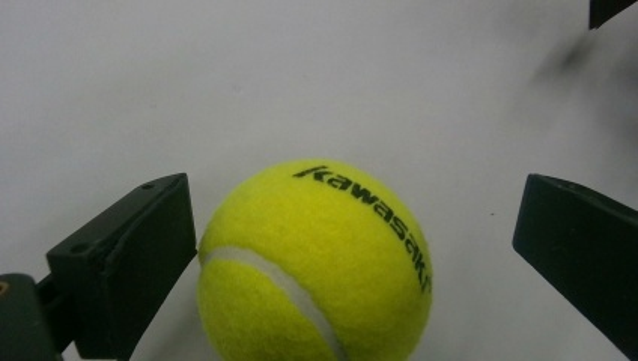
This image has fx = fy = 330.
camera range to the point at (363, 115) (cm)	16.8
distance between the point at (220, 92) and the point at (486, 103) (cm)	15.2
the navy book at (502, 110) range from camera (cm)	No navy book in this image.
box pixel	Not in the image.
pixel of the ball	(316, 263)
